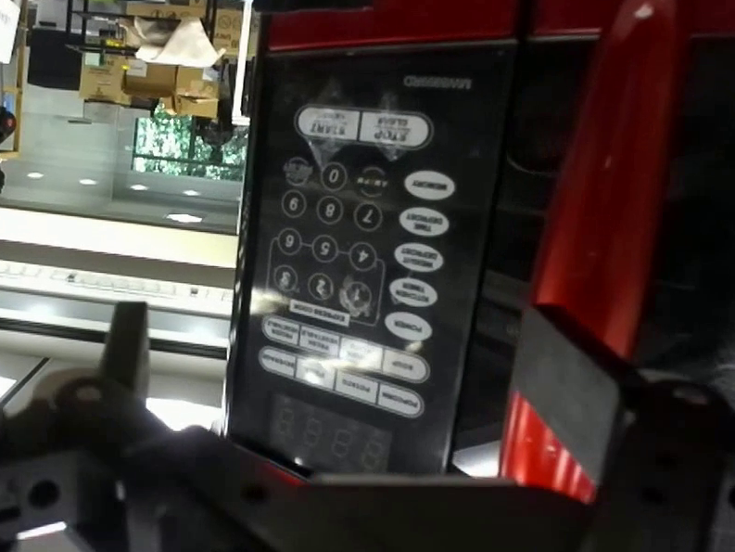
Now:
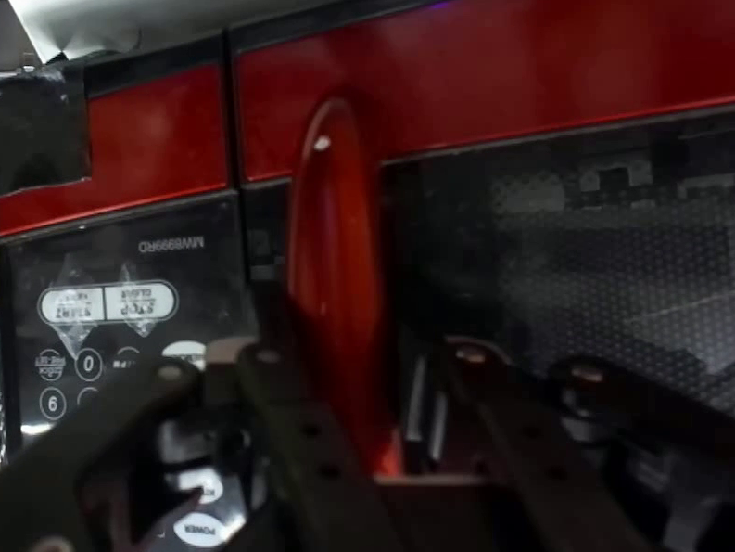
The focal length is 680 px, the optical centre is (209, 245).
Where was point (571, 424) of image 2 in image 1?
on the gripper
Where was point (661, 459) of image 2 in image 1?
on the gripper
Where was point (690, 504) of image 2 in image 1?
on the gripper
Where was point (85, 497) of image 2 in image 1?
on the gripper
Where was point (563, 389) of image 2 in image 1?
on the gripper
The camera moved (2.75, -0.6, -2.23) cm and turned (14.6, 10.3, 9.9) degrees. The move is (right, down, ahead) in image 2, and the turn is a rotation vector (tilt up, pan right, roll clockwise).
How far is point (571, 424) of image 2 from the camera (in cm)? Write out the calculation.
In image 1: it moves with the camera, so can't triangulate
Estimated depth ≈ 11.7 cm
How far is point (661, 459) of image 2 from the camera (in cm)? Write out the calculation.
In image 1: it moves with the camera, so can't triangulate
Estimated depth ≈ 10.8 cm
